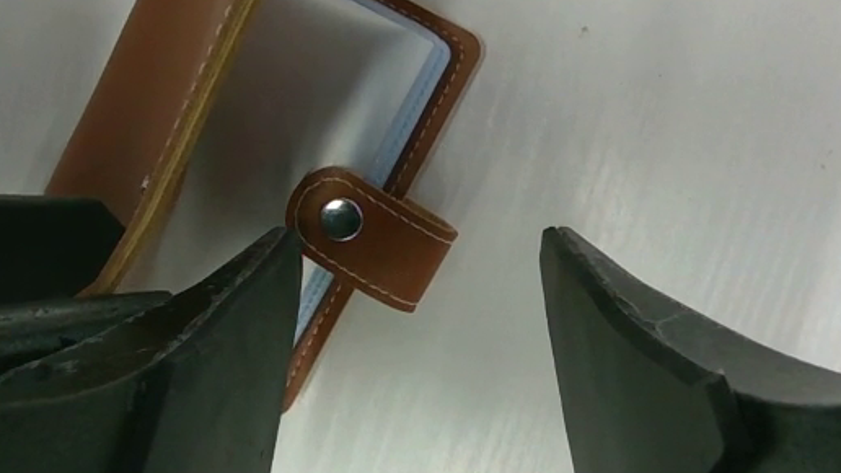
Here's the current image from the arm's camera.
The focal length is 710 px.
Is the wallet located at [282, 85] less than 40 mm from the gripper's fingertips? -> No.
